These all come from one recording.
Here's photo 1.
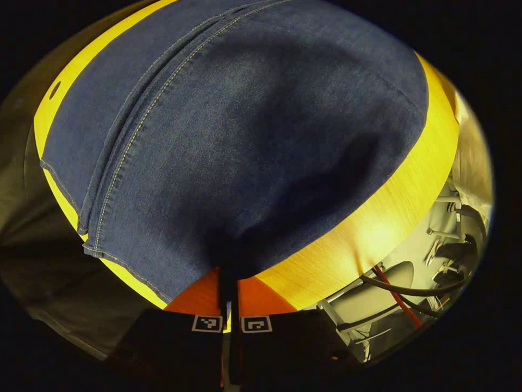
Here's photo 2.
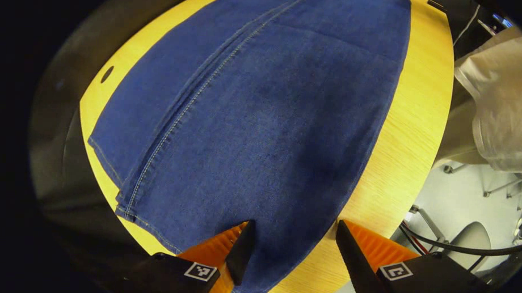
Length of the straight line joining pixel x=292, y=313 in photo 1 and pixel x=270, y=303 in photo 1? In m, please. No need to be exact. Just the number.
0.02
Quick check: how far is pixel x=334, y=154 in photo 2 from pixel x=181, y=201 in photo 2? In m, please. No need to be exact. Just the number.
0.14
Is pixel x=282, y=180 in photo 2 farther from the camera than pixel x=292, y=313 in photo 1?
yes
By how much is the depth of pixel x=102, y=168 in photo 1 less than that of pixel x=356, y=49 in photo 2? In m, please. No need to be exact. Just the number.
0.03
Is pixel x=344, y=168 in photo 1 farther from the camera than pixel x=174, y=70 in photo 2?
no
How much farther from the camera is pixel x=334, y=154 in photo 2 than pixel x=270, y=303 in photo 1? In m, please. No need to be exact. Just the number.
0.05
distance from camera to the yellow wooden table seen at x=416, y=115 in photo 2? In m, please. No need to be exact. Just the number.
0.12
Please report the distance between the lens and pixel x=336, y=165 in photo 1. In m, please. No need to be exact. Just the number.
0.12
